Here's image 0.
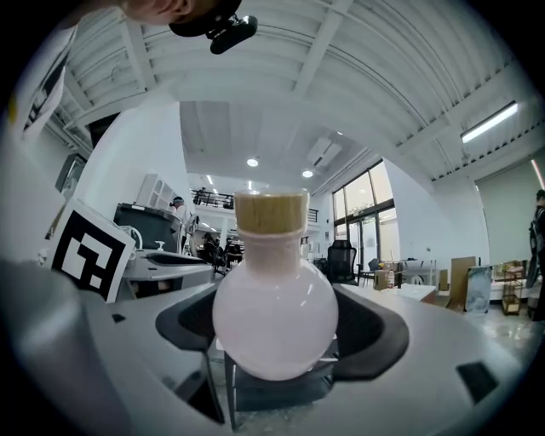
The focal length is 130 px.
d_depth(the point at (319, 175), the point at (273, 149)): 105 cm
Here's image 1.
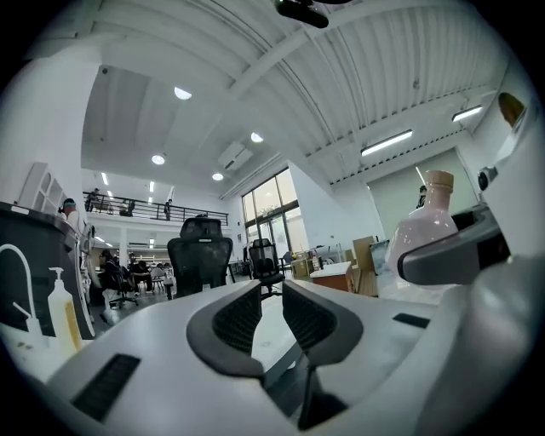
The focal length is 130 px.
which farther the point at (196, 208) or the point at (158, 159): the point at (196, 208)
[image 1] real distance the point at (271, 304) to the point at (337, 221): 359 cm
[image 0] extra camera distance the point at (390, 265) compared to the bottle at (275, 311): 262 cm
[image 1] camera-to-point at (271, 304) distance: 80 cm
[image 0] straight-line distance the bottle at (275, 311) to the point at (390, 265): 426 cm
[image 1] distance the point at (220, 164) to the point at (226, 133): 151 cm
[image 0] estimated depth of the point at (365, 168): 431 cm
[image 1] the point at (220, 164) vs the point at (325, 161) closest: the point at (325, 161)
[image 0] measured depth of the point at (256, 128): 417 cm
